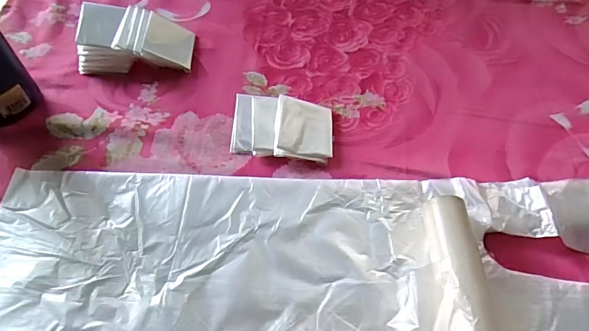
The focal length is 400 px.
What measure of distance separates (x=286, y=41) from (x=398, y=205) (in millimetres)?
290

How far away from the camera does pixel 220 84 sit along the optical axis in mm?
502

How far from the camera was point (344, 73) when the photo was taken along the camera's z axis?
0.522 metres

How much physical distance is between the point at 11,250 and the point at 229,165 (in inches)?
8.27

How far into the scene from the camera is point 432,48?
1.821 ft

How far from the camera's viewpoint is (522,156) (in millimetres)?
439

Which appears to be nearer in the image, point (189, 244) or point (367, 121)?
point (189, 244)

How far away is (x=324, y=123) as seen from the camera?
453mm

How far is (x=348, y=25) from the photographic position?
1.918 feet

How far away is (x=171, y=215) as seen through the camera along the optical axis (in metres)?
0.382

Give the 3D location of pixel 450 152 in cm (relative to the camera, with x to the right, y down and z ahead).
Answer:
(17.4, -1.4, 44.4)

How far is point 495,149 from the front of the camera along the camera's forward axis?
446 millimetres

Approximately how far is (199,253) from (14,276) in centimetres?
15.5

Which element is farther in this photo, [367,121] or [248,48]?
[248,48]

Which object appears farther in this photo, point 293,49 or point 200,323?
point 293,49

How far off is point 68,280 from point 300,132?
0.261 m

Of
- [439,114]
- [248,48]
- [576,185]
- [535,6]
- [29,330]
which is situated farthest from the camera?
[535,6]

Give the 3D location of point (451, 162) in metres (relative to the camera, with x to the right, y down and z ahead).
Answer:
(0.171, -0.004, 0.436)

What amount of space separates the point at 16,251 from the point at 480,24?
2.085 feet

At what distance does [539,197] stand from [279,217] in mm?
250

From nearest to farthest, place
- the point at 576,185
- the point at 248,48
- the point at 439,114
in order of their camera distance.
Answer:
the point at 576,185 → the point at 439,114 → the point at 248,48

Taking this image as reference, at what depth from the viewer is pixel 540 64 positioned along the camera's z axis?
53.4 cm

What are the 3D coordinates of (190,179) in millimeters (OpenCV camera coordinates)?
(-106, 14, 405)
